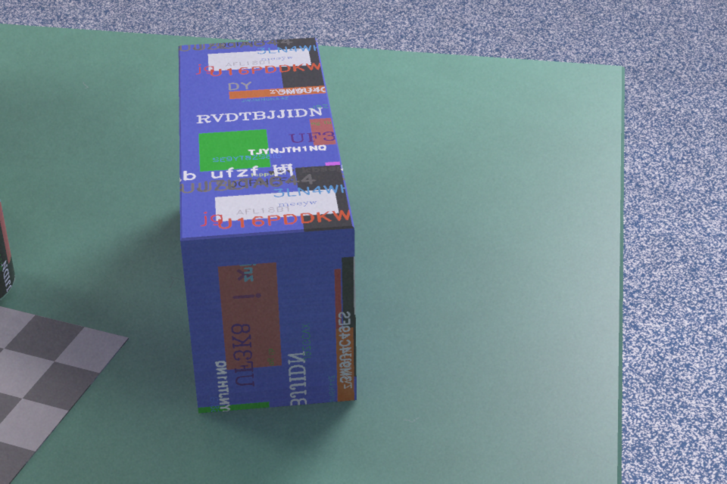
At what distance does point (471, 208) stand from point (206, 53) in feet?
0.529

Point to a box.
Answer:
(264, 228)

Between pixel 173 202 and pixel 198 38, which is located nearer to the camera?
pixel 173 202

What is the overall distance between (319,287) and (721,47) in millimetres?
1895

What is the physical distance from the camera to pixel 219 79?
624mm

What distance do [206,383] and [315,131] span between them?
11.9cm

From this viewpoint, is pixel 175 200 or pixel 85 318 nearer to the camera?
pixel 85 318

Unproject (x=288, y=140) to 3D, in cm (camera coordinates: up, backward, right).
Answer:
(4.4, -57.8, -3.2)

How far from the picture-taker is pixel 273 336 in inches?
21.63

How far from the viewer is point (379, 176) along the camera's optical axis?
0.725 metres

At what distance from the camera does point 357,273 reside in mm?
652

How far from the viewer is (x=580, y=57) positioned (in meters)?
2.259

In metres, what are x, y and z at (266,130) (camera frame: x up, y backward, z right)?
(0.049, -0.585, -0.043)

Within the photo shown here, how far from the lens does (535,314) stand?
625mm

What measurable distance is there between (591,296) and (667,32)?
5.899 feet

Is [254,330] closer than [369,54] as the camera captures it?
Yes

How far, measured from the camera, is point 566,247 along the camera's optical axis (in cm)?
66.9

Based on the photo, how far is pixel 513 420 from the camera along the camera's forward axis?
56.5cm
